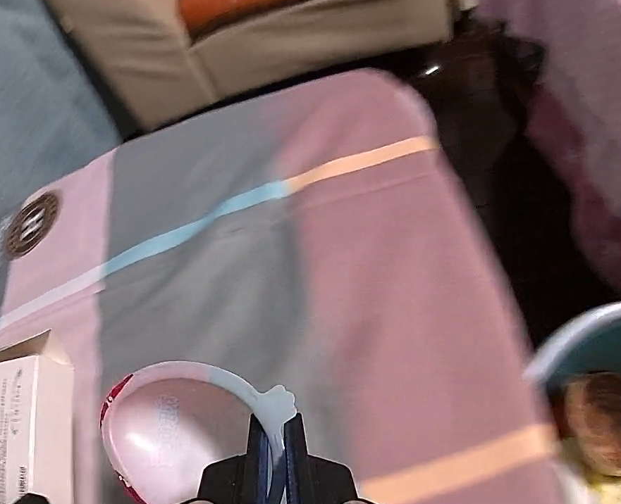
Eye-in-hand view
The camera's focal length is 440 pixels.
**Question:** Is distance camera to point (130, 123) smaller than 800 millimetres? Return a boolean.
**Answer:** false

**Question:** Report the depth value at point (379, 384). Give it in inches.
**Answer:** The camera is 8.2 inches from point (379, 384).

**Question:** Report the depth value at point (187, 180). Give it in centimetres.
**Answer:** About 34.0 centimetres from the camera.

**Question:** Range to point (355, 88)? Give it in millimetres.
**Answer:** Somewhere near 358 millimetres.

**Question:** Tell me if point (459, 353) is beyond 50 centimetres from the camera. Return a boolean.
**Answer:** false

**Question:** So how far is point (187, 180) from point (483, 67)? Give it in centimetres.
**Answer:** I get 115.8 centimetres.

